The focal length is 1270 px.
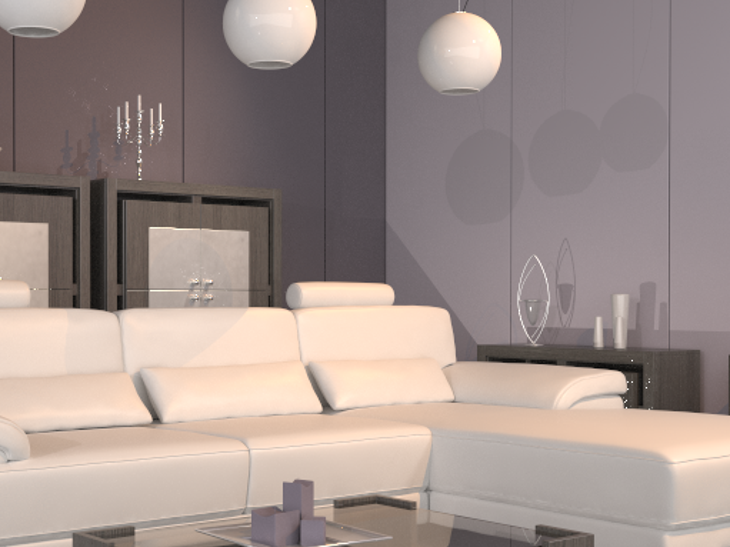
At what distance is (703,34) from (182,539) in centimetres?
432

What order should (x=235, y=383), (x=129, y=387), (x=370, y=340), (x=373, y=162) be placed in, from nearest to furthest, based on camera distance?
(x=129, y=387)
(x=235, y=383)
(x=370, y=340)
(x=373, y=162)

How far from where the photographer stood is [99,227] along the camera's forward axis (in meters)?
6.06

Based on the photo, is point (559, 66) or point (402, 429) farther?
point (559, 66)

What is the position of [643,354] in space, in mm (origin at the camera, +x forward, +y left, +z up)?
(5878, -1258, -372)

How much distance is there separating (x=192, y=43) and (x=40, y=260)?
67.1 inches

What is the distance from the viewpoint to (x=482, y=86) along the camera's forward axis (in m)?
4.72

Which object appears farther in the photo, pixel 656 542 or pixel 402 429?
pixel 402 429

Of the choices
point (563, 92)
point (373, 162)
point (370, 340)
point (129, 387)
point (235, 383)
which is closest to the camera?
point (129, 387)

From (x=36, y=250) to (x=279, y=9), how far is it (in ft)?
7.36

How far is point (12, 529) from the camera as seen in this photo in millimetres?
3065

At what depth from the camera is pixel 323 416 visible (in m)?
4.24

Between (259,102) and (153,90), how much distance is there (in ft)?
2.31

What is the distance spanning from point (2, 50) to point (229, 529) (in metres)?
4.00

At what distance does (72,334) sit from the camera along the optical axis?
3.94m

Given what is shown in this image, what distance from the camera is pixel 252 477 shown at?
3.56 meters

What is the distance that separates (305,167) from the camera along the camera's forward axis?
7.35m

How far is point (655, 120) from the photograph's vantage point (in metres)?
6.35

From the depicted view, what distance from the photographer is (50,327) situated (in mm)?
3894

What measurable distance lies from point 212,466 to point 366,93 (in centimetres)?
454

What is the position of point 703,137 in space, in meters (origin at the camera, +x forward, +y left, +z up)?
(6.15, -1.58, 0.64)

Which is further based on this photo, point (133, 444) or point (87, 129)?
point (87, 129)

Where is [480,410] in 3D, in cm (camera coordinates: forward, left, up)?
(438, -39, -47)
